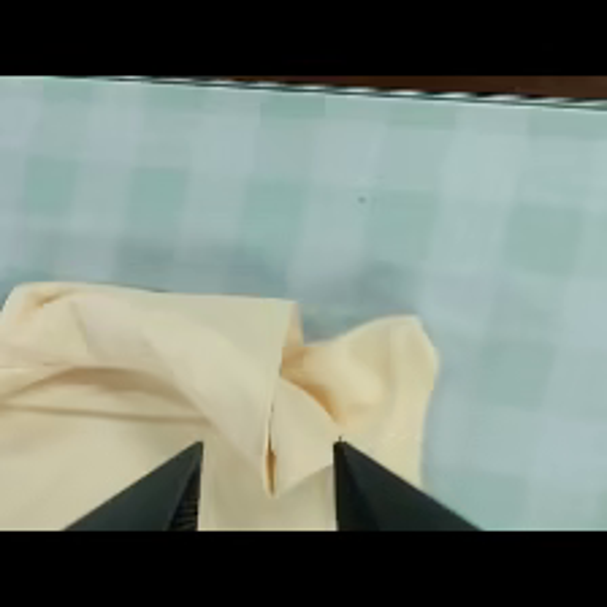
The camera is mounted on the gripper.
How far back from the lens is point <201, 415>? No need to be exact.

36 cm

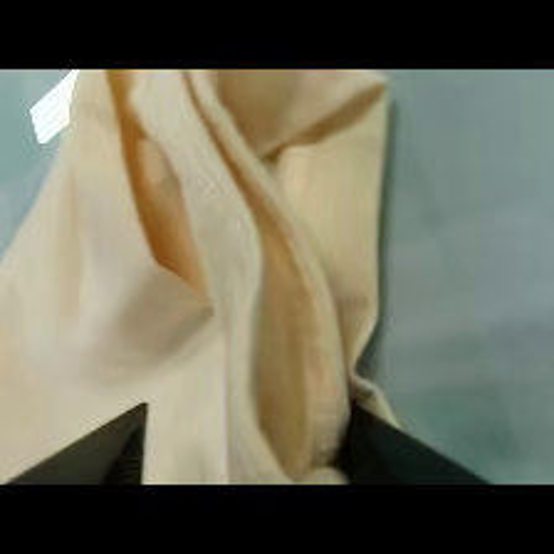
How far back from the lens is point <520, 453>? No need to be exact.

14 cm

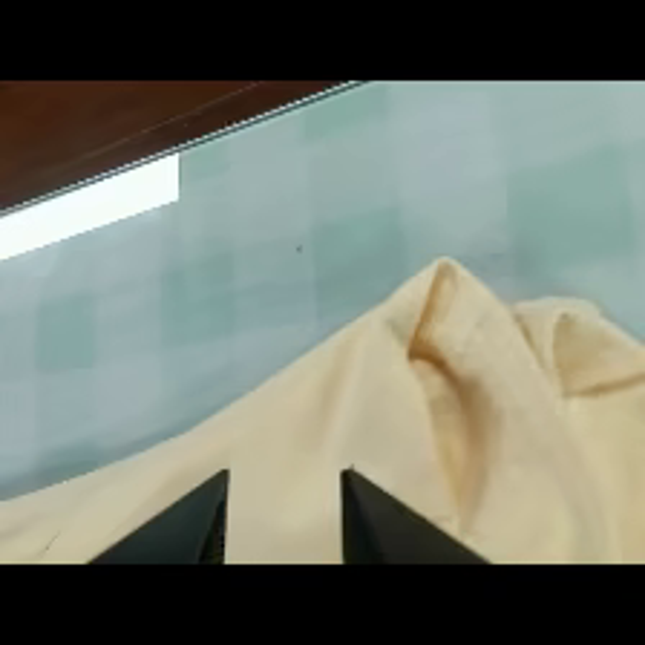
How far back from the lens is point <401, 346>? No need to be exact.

24 cm

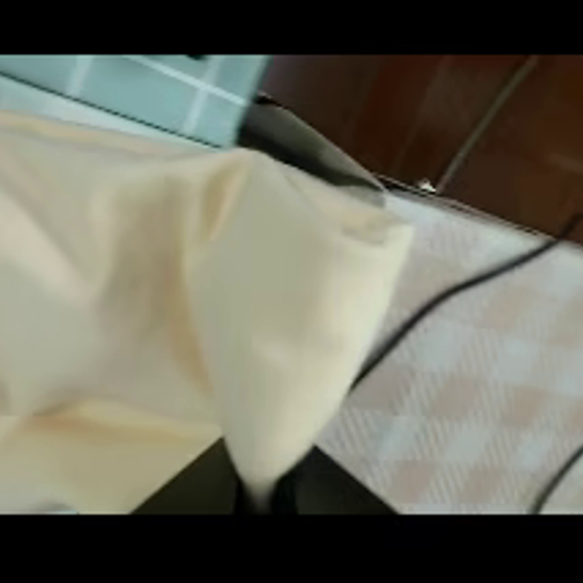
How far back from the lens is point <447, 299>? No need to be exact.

44 cm

